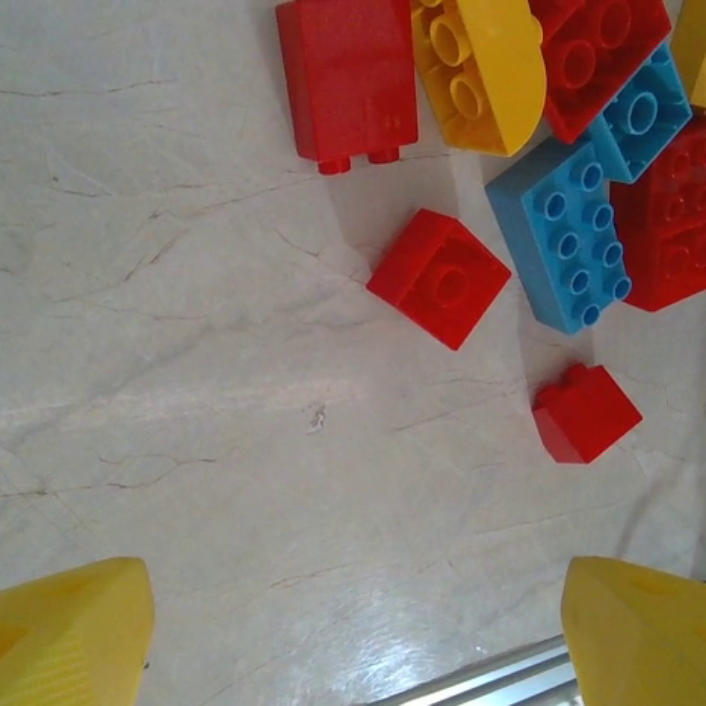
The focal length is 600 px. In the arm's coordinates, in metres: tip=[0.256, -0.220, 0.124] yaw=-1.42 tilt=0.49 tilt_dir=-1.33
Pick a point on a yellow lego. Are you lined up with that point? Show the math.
Yellow lego: at (479, 62)
Spot straight below the gripper: (189, 355)
Gap right in the picture: about 0.074 m
Gap up in the picture: about 0.079 m
Picture right, in the arm's axes = (cos(yaw), sin(yaw)) = (cos(-1.42), sin(-1.42)) = (0.150, -0.989)
Picture up, in the arm's axes = (-sin(yaw), cos(yaw)) = (0.989, 0.150)
Move = gap right * picture right + gap up * picture up = 0.074 * (0.150, -0.989) + 0.079 * (0.989, 0.150) = (0.089, -0.061) m
New position = tip + move = (0.256, -0.220) + (0.089, -0.061) = (0.345, -0.281) m
Distance to move = sqrt(0.089^2 + (-0.061)^2) = 0.108 m
Lined up (within 0.02 m)? 0.108 >= 0.02, so no
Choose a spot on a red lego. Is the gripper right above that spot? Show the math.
Red lego: at (440, 277)
Spot straight below the gripper: (189, 355)
Gap right in the picture: about 0.073 m
Gap up in the picture: about 0.020 m
Picture right, in the arm's axes = (cos(yaw), sin(yaw)) = (cos(-1.42), sin(-1.42)) = (0.150, -0.989)
Picture up, in the arm's axes = (-sin(yaw), cos(yaw)) = (0.989, 0.150)
Move = gap right * picture right + gap up * picture up = 0.073 * (0.150, -0.989) + 0.020 * (0.989, 0.150) = (0.031, -0.069) m
New position = tip + move = (0.256, -0.220) + (0.031, -0.069) = (0.287, -0.289) m
Distance to move = sqrt(0.031^2 + (-0.069)^2) = 0.076 m
Lined up (within 0.02 m)? 0.076 >= 0.02, so no
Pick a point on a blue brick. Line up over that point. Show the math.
Blue brick: at (554, 213)
Spot straight below the gripper: (189, 355)
Gap right in the picture: about 0.116 m
Gap up in the picture: about 0.036 m
Picture right, in the arm's axes = (cos(yaw), sin(yaw)) = (cos(-1.42), sin(-1.42)) = (0.150, -0.989)
Picture up, in the arm's axes = (-sin(yaw), cos(yaw)) = (0.989, 0.150)
Move = gap right * picture right + gap up * picture up = 0.116 * (0.150, -0.989) + 0.036 * (0.989, 0.150) = (0.053, -0.109) m
New position = tip + move = (0.256, -0.220) + (0.053, -0.109) = (0.309, -0.329) m
Distance to move = sqrt(0.053^2 + (-0.109)^2) = 0.121 m
Lined up before moving (within 0.02 m)? 0.121 >= 0.02, so no
